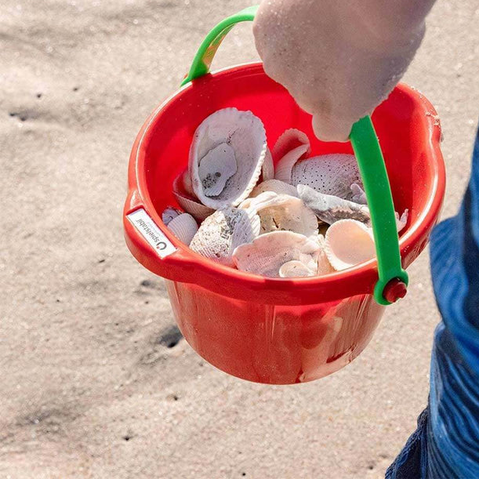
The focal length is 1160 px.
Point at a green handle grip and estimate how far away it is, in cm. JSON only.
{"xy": [364, 159], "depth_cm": 51.1}
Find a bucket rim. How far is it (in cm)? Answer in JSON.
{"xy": [257, 282], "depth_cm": 54.6}
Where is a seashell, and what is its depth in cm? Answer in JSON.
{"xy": [222, 160], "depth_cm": 69.0}
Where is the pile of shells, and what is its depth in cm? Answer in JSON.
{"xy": [270, 202], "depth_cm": 65.0}
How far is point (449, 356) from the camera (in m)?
0.46
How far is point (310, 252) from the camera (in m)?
0.64
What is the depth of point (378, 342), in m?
0.70
